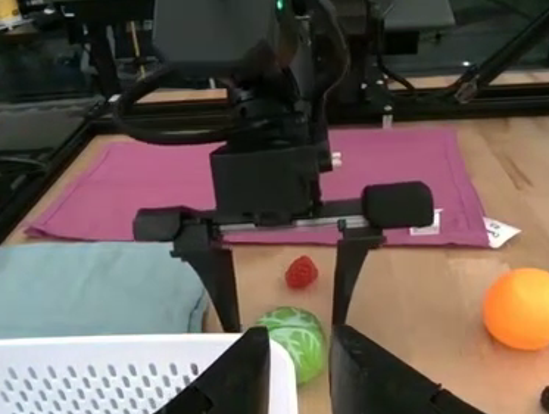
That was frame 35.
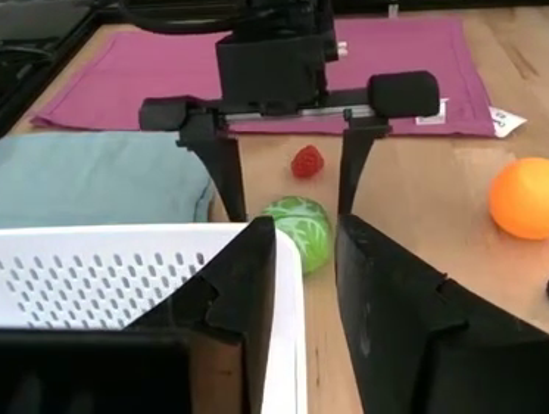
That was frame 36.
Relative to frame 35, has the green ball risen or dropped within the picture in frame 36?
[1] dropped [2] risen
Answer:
2
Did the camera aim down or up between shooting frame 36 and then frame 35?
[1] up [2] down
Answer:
1
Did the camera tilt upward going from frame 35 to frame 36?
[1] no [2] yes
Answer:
1
